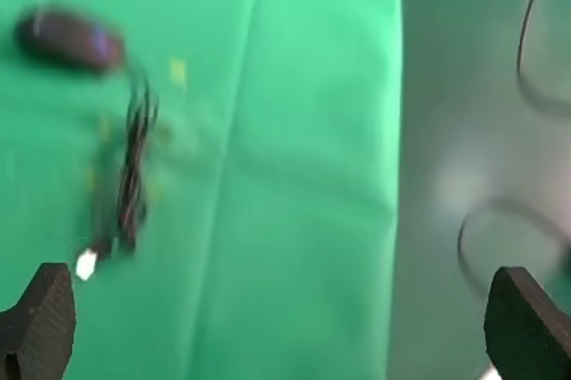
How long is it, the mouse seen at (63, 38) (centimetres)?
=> 10.1 centimetres
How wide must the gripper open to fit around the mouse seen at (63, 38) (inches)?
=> 2.0 inches
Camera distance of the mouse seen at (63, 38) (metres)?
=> 0.584 metres
